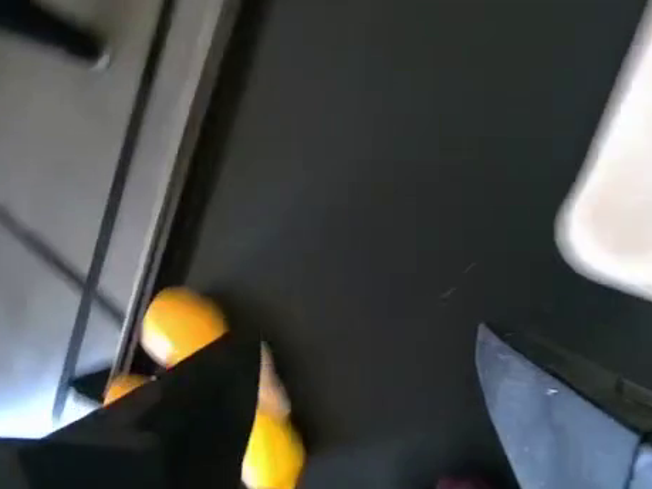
(1) The white tray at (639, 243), left of the hand or right of it? Format: JSON
Solution: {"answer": "right"}
(2) Give the distance from the end effector fingertips to the lemon. In m, please. Format: JSON
Solution: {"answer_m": 0.286}
